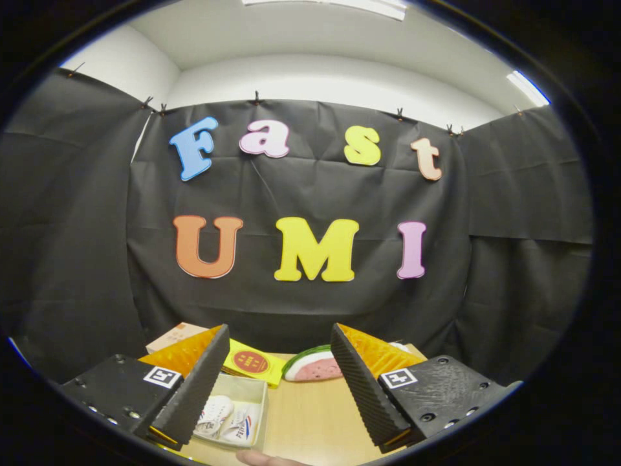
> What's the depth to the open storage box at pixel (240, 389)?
36.8 cm.
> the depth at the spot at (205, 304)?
86.6 cm.
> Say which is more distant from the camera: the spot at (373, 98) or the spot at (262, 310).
The spot at (373, 98).
